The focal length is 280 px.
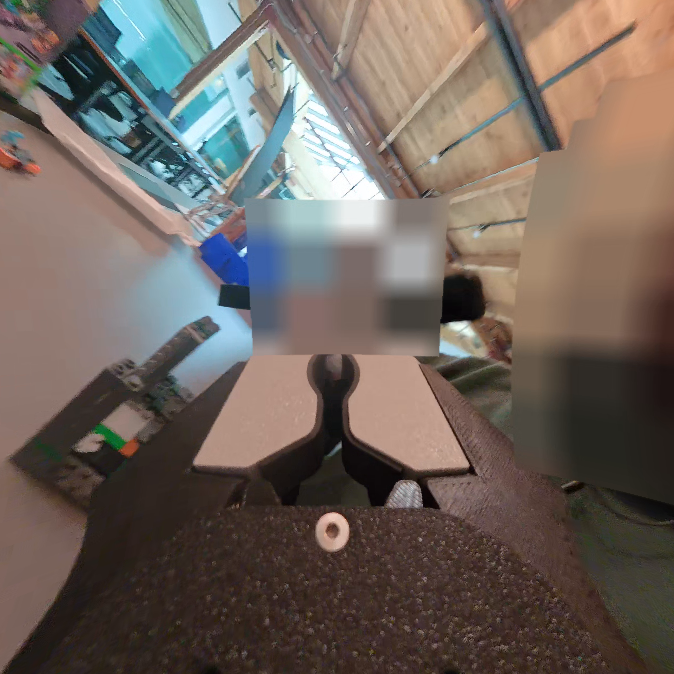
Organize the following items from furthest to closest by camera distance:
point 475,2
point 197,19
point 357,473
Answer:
point 197,19
point 475,2
point 357,473

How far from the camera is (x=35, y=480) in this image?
0.133 meters

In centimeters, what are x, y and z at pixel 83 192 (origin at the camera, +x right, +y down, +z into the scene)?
(-34.8, -19.9, 38.8)

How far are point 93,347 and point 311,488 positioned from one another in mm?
218

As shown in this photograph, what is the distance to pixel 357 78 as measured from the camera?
428.8 centimetres

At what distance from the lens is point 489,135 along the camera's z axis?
3168 mm

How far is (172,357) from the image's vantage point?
0.191m

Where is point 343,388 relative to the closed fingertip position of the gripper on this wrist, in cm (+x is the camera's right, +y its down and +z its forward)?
(0.5, 3.9, 2.4)

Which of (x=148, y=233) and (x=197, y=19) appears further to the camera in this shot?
(x=197, y=19)

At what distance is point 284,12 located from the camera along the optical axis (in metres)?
4.023

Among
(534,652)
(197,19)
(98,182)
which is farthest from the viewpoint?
(197,19)

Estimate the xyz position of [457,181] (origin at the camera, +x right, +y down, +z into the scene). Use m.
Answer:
(1.738, -2.233, 4.065)

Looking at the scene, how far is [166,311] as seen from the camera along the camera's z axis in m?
0.345

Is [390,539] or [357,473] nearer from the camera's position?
[390,539]

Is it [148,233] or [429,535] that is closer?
[429,535]

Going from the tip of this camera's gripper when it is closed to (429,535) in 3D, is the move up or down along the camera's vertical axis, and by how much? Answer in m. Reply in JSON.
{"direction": "down", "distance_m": 0.043}

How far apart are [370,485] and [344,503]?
204 millimetres

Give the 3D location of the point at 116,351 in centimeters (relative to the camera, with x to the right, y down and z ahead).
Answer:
(-18.1, 1.2, 23.2)

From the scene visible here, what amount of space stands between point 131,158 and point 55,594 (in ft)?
14.771

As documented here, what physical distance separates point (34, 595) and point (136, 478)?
0.114m

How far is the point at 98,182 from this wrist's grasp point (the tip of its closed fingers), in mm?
549

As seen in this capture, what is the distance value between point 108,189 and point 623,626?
0.733 metres

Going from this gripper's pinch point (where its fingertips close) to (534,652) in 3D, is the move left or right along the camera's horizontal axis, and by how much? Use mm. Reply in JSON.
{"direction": "right", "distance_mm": 28}

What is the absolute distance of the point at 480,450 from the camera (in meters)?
0.068

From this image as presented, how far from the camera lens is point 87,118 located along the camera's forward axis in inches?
129.69

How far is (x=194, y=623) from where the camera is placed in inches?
1.54

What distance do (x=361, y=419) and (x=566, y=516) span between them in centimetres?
22.1
